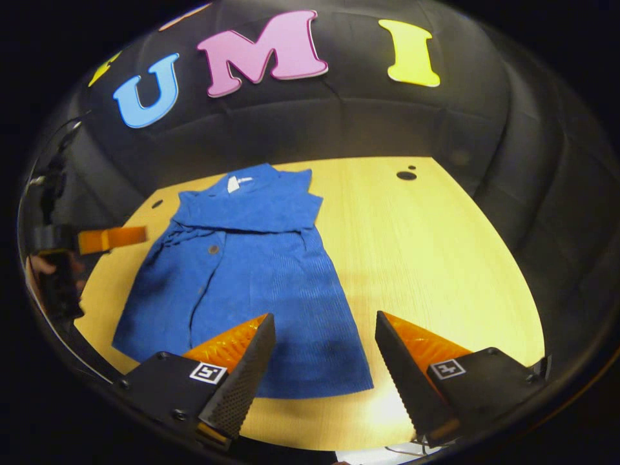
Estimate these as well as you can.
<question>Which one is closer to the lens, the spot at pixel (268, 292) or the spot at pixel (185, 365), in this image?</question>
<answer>spot at pixel (185, 365)</answer>
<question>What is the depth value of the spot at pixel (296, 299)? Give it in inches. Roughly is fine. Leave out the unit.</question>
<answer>10</answer>
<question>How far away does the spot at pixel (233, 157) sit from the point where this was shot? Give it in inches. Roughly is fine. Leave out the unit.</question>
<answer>24</answer>
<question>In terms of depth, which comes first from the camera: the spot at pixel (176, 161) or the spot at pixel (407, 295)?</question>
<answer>spot at pixel (407, 295)</answer>
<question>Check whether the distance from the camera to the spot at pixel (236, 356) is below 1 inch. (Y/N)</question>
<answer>N</answer>
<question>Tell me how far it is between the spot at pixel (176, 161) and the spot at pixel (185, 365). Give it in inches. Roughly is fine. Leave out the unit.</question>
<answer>31</answer>
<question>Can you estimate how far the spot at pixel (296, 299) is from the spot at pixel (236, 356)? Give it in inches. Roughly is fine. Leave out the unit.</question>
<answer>7</answer>
